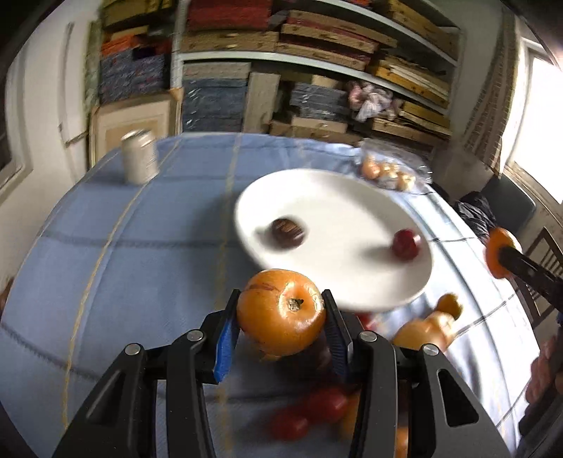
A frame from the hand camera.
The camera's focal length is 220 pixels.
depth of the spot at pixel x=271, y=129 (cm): 120.4
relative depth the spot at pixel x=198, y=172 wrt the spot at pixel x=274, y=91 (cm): -70.5
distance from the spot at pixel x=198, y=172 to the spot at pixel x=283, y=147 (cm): 23.1
